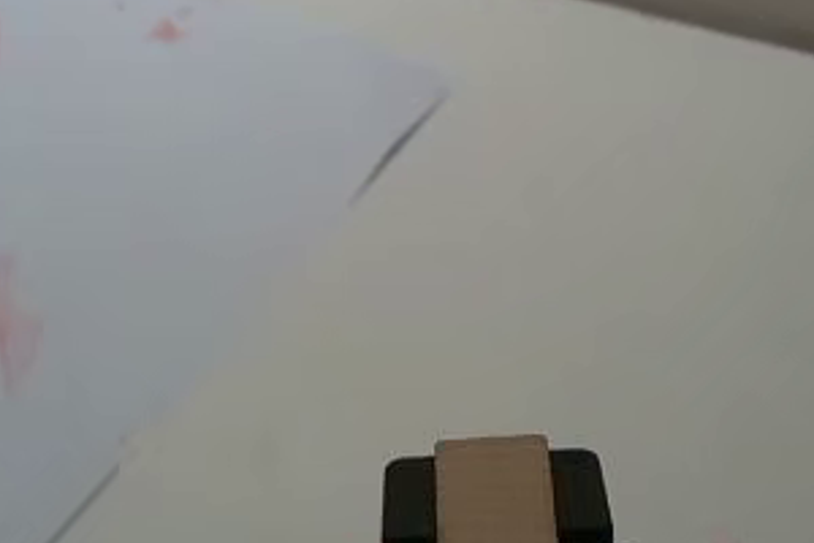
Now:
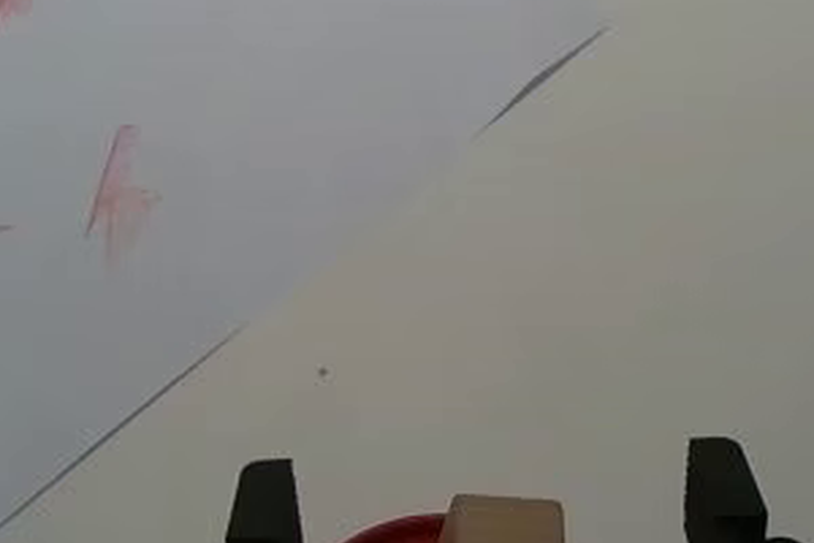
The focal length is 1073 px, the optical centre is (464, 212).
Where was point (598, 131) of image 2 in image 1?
[459, 188]
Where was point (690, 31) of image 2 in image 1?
[530, 80]
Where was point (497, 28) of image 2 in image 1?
[350, 106]
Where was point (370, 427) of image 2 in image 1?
[287, 505]
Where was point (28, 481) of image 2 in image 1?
out of view
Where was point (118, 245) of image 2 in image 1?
[13, 375]
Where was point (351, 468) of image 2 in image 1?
out of view
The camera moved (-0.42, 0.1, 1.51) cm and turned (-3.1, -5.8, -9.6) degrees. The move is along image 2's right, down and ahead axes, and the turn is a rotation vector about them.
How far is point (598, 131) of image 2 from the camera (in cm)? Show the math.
In image 1: (459, 188)
Lens distortion: small
With the camera's turn undone = (459, 188) rotated by (3.1, 5.8, 9.6) degrees = (577, 138)
Disparity in x = 577 − 598 = -21 px
Pixels from centre = 577 − 464 = 113 px
Depth = (focal length × move right − pixels from centre × move ahead) / disparity = (1073 × (-0.42) − 113 × 1.51) / (-21) = (-450.66 − 170.63) / (-21) = -621.29 / (-21) = 29.6 cm
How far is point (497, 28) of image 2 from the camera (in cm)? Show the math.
In image 1: (350, 106)
Lens distortion: small
With the camera's turn undone = (350, 106) rotated by (3.1, 5.8, 9.6) degrees = (482, 39)
Disparity in x = 482 − 497 = -15 px
Pixels from centre = 482 − 464 = 18 px
Depth = (focal length × move right − pixels from centre × move ahead) / disparity = (1073 × (-0.42) − 18 × 1.51) / (-15) = (-450.66 − 27.18) / (-15) = -477.84 / (-15) = 31.9 cm
